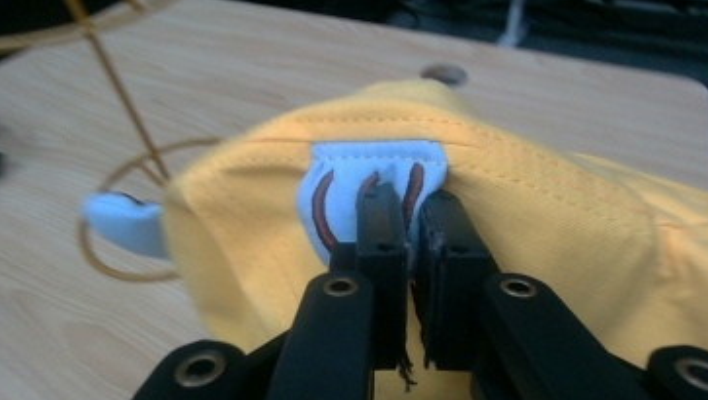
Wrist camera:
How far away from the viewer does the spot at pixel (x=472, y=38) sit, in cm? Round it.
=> Looks like 172 cm.
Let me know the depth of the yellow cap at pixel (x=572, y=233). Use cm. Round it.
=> 12 cm or so.
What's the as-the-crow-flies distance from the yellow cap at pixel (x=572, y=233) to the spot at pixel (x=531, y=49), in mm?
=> roughly 1743 mm
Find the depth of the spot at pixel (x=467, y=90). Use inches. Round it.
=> That's 17 in.
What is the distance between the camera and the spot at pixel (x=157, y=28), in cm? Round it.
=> That's 60 cm.
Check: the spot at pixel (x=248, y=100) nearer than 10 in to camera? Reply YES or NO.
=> NO
